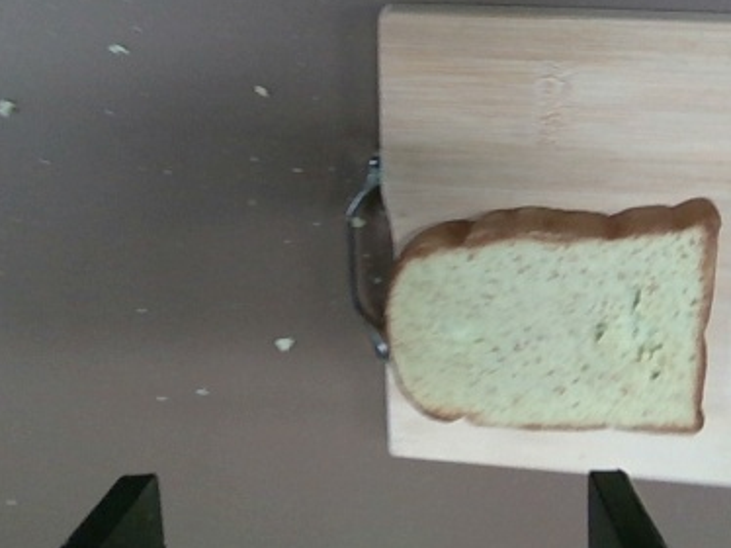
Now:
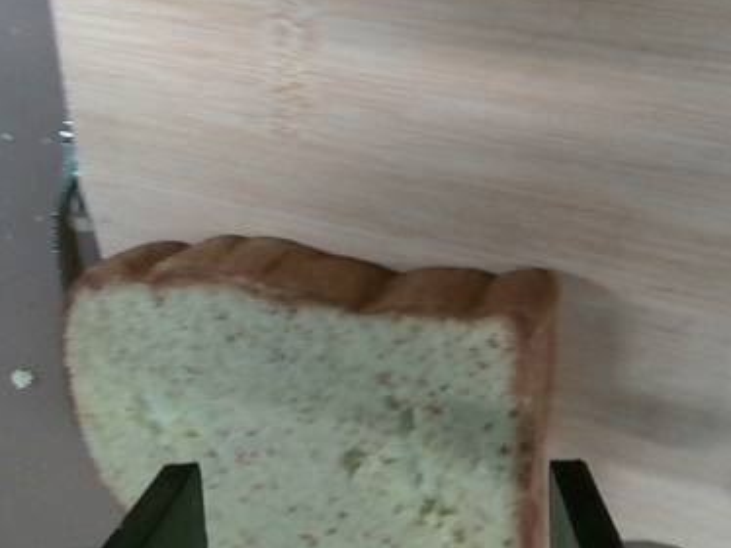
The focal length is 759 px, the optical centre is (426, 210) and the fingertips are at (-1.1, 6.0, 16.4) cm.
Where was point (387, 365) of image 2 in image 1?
[626, 267]
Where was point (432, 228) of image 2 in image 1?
[637, 185]
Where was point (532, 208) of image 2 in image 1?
[697, 166]
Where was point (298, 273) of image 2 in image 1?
[566, 223]
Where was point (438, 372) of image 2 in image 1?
[658, 265]
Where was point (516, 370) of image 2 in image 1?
[704, 255]
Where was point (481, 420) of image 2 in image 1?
[681, 288]
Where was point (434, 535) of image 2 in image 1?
[646, 365]
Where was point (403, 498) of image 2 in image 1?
[627, 347]
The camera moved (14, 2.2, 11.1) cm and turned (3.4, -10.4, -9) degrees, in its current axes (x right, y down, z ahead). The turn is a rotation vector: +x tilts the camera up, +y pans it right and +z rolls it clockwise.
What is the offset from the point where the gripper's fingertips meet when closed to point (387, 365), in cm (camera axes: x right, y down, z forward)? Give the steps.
Match in image 1: (626, 267)
Lens distortion: small
Without the rotation = (626, 267) rotated by (-3.4, 10.4, 9) degrees = (768, 362)
Parallax in x = 768 - 387 = 381 px
Pixels from centre = 768 - 426 = 342 px
Depth = (focal length * move right - pixels from centre * move ahead) / parallax = (759 * 14 - 342 * 11.1) / 381 = (10626 - 3796.2) / 381 = 6829.8 / 381 = 17.9 cm
Right of the camera = (x - centre x) * depth / focal length = (387 - 426) * 17.9 / 759 = -0.9 cm
Down from the camera = (y - centre y) * depth / focal length = (365 - 210) * 17.9 / 759 = 3.7 cm
From the fingertips = (right, down, depth) - fingertips = (-0.9, 3.7, 17.9) - (-1.1, 6.0, 16.4) = (0.2, -2.3, 1.5) cm
If I closed now, would that point be between the fingertips? no
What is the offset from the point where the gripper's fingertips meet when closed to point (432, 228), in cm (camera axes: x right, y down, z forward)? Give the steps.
Match in image 1: (637, 185)
Lens distortion: small
Without the rotation = (637, 185) rotated by (-3.4, 10.4, 9) degrees = (793, 277)
Parallax in x = 793 - 432 = 361 px
Pixels from centre = 793 - 426 = 367 px
Depth = (focal length * move right - pixels from centre * move ahead) / parallax = (759 * 14 - 367 * 11.1) / 361 = (10626 - 4073.7) / 361 = 6552.3 / 361 = 18.2 cm
Right of the camera = (x - centre x) * depth / focal length = (432 - 426) * 18.2 / 759 = 0.1 cm
Down from the camera = (y - centre y) * depth / focal length = (228 - 210) * 18.2 / 759 = 0.4 cm
From the fingertips = (right, down, depth) - fingertips = (0.1, 0.4, 18.2) - (-1.1, 6.0, 16.4) = (1.2, -5.6, 1.8) cm
If I closed now, would that point be between the fingertips? no
